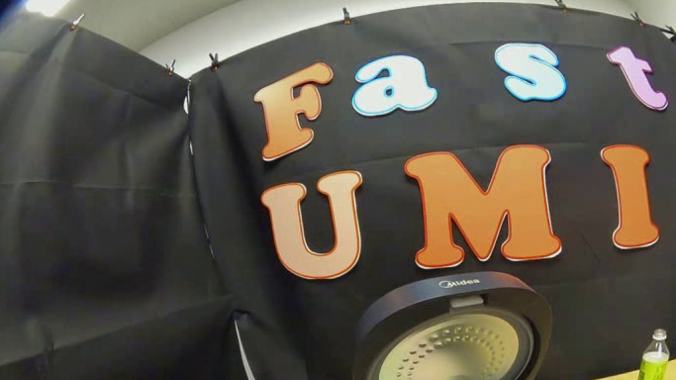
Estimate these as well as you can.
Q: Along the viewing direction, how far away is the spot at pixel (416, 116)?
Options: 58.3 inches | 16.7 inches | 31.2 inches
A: 31.2 inches
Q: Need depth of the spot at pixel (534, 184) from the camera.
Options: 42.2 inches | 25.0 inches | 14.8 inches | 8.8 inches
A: 25.0 inches
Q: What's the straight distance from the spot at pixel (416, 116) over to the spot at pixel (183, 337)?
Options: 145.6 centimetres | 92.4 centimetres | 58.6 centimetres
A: 92.4 centimetres
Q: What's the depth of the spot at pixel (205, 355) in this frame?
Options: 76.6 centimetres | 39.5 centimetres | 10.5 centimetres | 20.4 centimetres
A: 76.6 centimetres
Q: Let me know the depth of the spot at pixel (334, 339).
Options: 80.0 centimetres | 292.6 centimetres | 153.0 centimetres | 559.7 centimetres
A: 80.0 centimetres
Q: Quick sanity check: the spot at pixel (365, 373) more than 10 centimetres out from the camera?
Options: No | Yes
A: Yes
